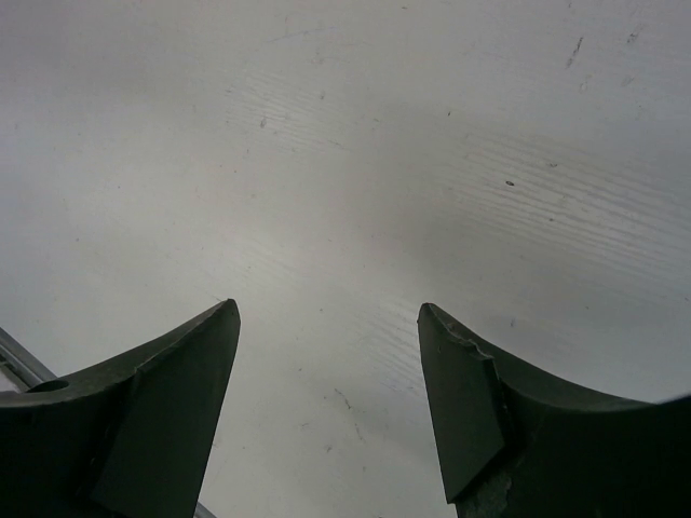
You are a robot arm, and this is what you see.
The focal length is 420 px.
| the point at <50, 339> distance to camera | 0.40 m |
| depth to the point at <24, 363> | 0.42 m |
| depth order the point at <141, 26> vs the point at <551, 91> - farther | The point at <141, 26> |
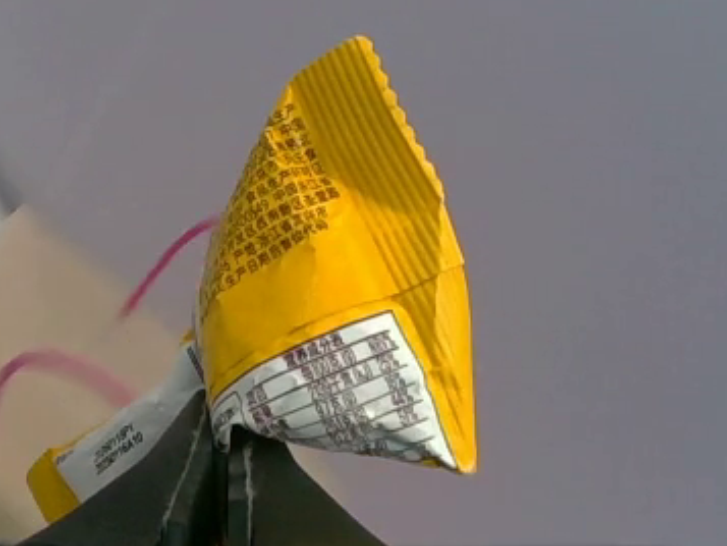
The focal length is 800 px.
| the point at <453, 45> distance to camera | 0.44 m |
| depth to the point at <170, 192> | 0.59 m |
| depth order the point at <314, 530> vs the point at <172, 161> - farther | The point at <172, 161> |
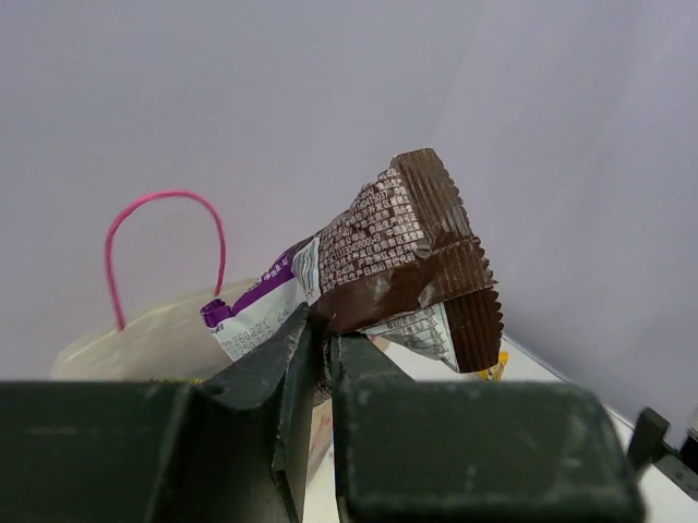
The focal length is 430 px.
| the point at <146, 337> distance to camera | 0.33 m |
| depth to the point at <622, 262> | 0.65 m |
| depth order the point at <245, 317> vs the point at <235, 61> - farther | The point at <235, 61> |
